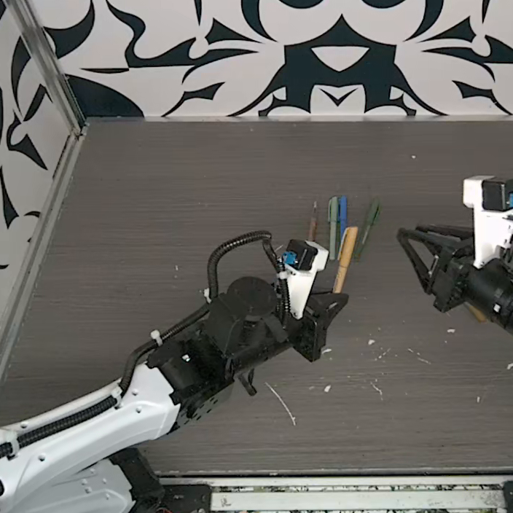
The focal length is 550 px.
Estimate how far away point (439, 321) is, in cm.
93.9
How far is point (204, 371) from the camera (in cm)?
60.6
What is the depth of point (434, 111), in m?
1.302
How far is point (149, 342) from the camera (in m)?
0.624
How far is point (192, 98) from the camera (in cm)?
124.0
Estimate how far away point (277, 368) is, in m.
0.887
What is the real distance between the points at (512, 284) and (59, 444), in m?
0.439
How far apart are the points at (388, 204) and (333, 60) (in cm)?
33.3
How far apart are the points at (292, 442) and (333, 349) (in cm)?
15.6
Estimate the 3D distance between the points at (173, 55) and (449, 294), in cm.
82.7
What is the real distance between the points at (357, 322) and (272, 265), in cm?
32.5
